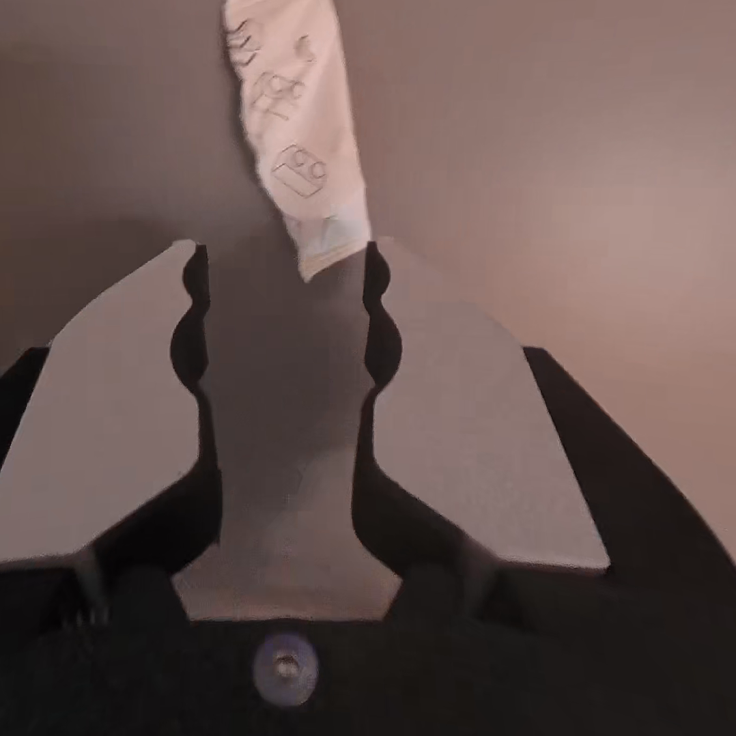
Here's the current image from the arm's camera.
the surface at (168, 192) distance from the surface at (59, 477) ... 4.5 inches
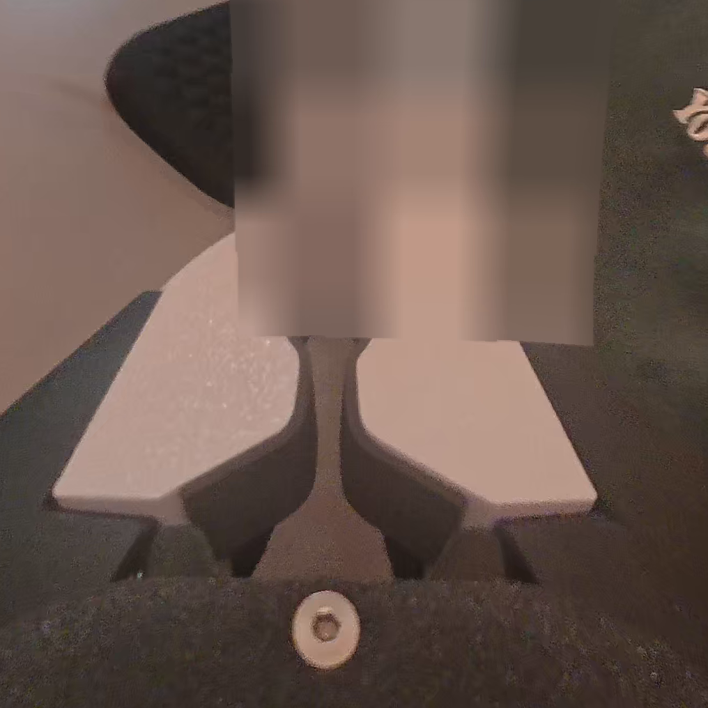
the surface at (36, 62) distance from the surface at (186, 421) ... 10.3 inches
